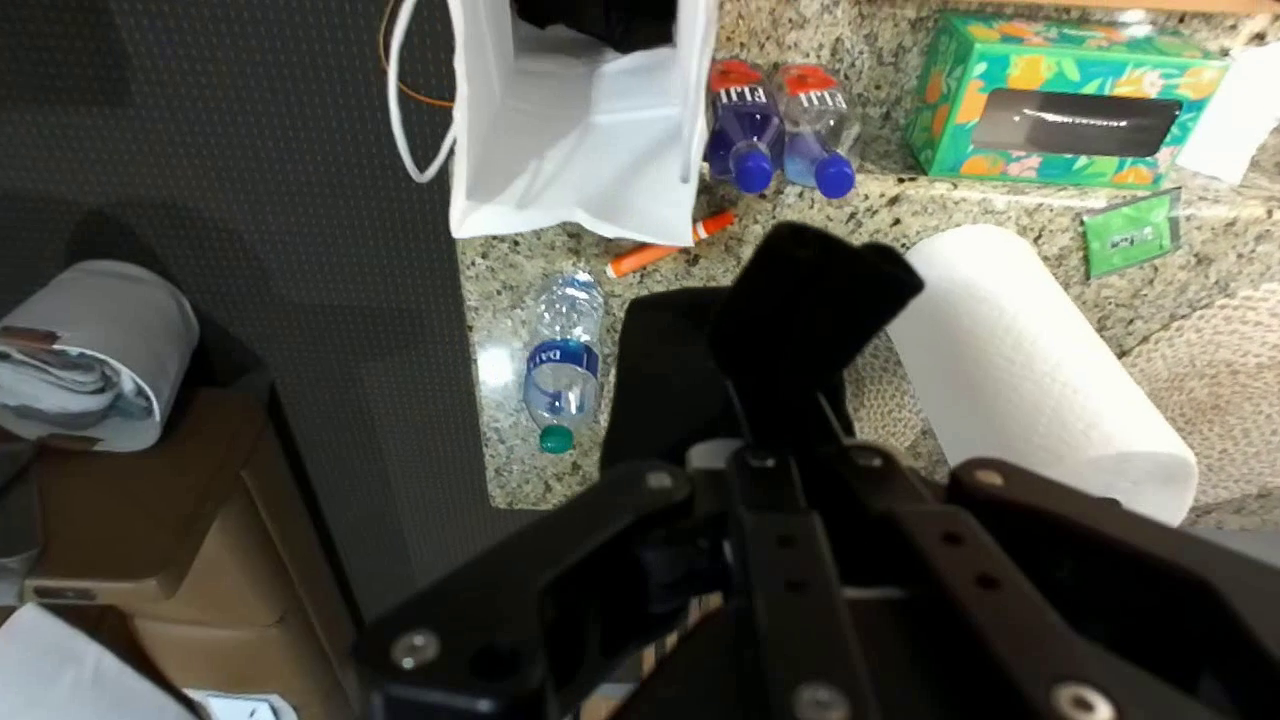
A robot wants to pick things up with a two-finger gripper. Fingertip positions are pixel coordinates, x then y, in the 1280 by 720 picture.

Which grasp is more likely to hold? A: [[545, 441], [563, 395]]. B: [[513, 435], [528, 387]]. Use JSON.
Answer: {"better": "A", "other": "misses"}

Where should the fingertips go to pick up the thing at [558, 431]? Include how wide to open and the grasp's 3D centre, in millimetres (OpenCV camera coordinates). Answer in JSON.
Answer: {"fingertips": [[529, 410], [583, 429]], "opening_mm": 48, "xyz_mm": [-72, 48, 601]}

